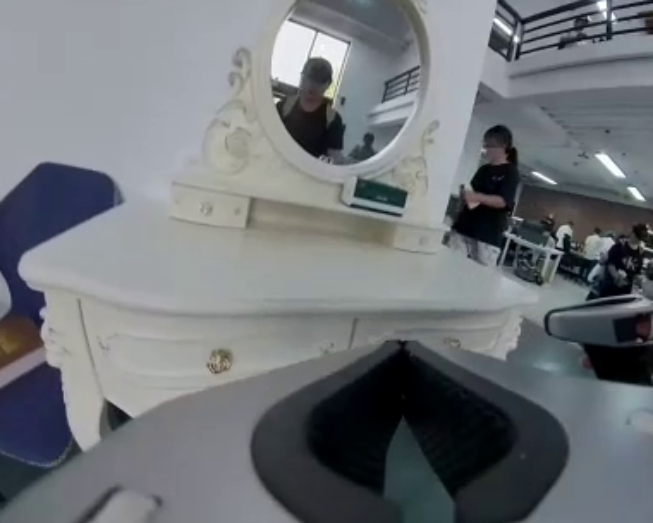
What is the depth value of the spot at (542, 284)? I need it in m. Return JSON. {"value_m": 4.093}
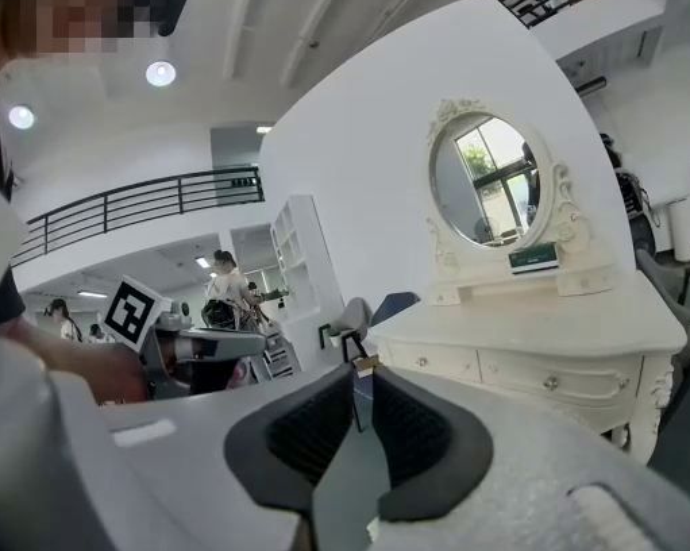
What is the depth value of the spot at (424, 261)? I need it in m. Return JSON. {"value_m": 1.031}
